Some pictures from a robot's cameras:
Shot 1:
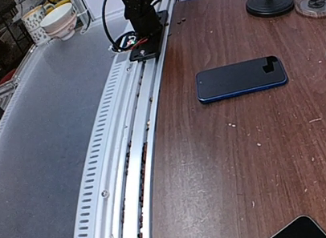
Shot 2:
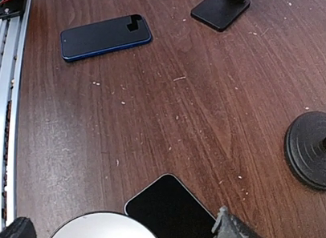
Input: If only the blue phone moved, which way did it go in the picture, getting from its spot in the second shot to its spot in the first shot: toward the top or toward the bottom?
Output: toward the bottom
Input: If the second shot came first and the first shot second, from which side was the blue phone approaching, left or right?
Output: left
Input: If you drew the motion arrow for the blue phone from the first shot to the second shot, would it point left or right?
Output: left
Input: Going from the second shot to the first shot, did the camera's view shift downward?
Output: no
